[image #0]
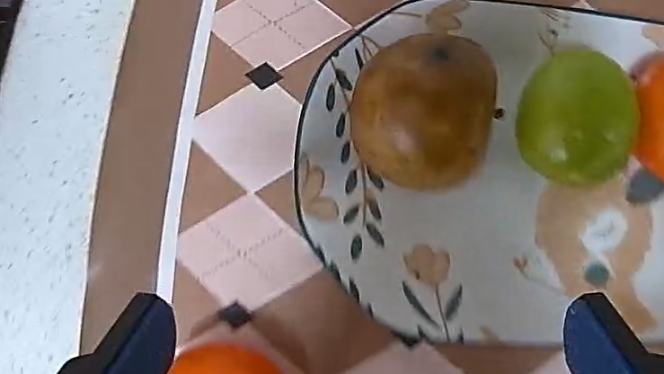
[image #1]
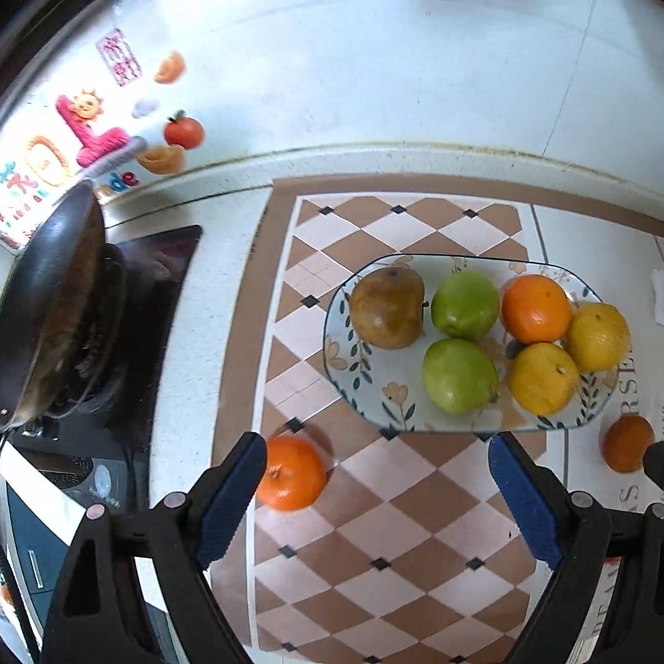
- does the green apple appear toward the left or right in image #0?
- Right
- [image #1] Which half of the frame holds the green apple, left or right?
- Right
